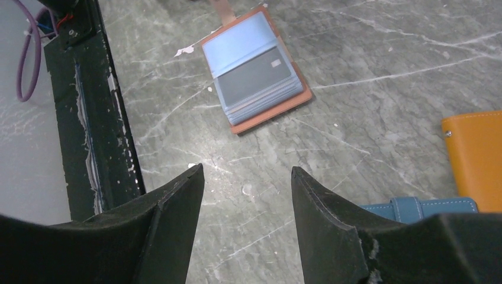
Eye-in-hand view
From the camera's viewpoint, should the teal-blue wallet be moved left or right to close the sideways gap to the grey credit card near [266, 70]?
left
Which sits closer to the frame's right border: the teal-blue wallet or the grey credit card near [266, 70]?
the teal-blue wallet
